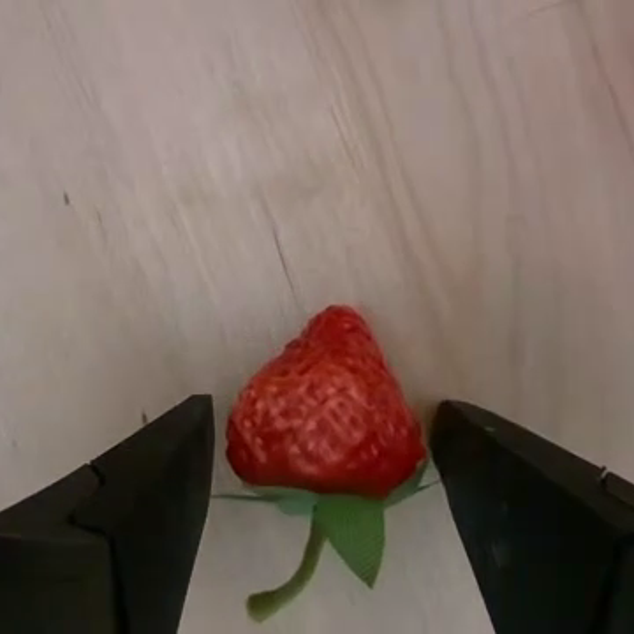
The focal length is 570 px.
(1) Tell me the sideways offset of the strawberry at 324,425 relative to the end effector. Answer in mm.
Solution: 3 millimetres to the left
